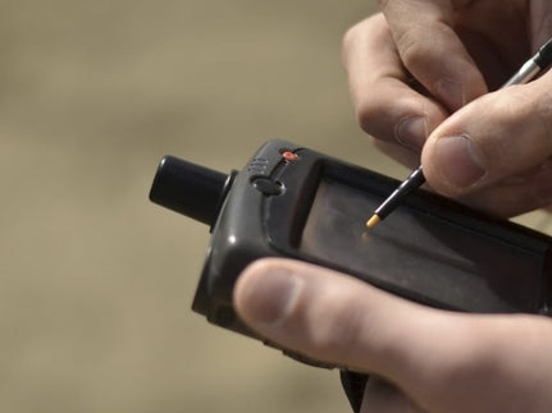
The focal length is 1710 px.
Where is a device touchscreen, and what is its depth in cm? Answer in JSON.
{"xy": [424, 253], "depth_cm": 49.9}
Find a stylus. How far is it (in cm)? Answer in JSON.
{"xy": [514, 79], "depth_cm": 54.9}
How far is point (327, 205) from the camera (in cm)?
50.3
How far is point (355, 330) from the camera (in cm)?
44.0
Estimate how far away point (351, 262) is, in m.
0.482
